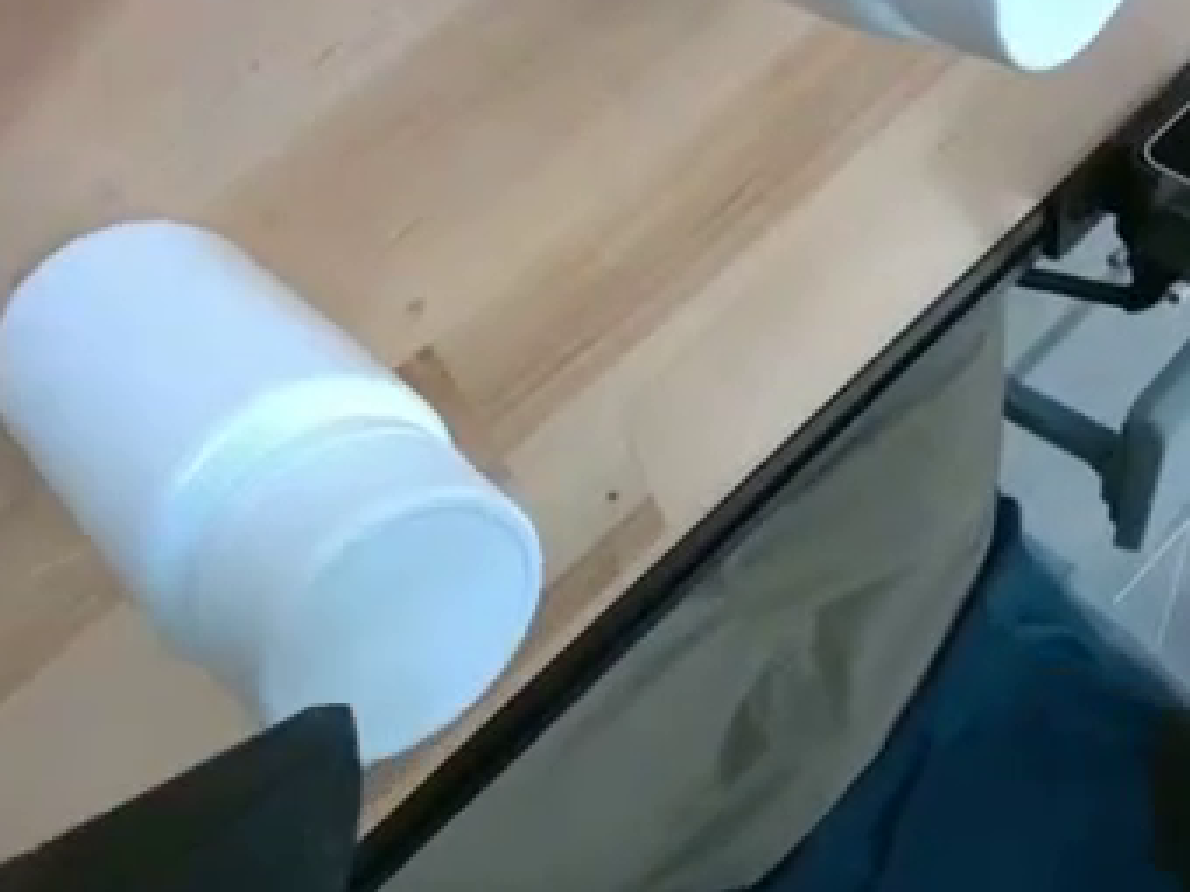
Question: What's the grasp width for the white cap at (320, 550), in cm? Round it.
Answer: roughly 4 centimeters

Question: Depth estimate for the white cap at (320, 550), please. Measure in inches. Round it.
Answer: Roughly 5 inches.

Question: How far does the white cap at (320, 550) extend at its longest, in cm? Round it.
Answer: Approximately 8 centimeters.

